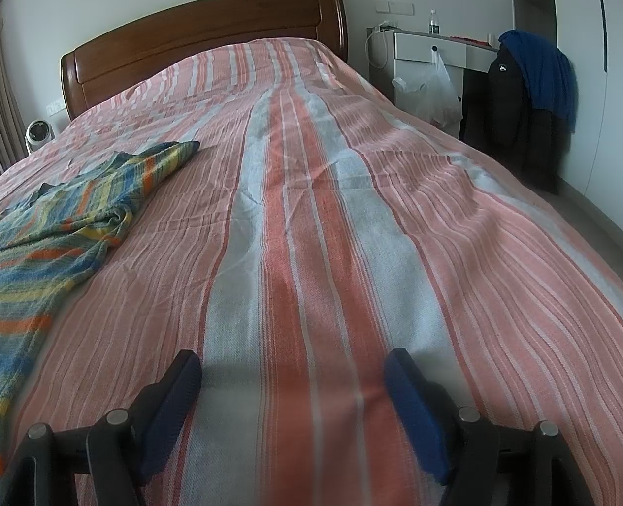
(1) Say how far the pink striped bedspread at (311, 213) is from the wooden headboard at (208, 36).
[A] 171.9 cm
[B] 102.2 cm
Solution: [A]
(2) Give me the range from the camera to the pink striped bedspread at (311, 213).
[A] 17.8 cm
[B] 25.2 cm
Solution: [A]
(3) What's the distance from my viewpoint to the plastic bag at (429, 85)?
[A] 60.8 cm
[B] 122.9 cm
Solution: [B]
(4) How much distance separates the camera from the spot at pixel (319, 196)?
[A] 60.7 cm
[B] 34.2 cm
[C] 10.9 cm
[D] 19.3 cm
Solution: [D]
